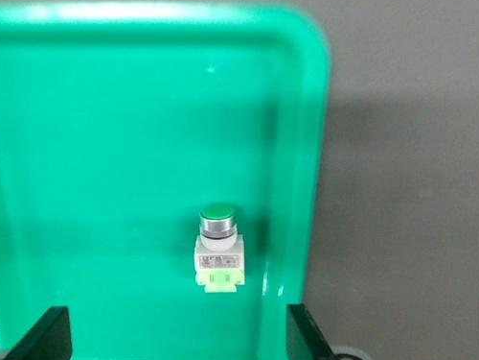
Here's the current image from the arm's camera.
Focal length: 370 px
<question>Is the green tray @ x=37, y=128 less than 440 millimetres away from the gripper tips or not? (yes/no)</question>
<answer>Yes.</answer>
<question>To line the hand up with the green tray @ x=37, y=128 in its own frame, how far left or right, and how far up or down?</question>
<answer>113 millimetres to the left; 98 millimetres up.</answer>
